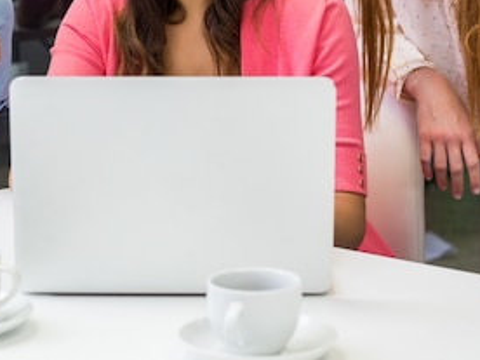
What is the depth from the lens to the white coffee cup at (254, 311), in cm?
117.3
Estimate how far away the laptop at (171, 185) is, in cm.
137.2
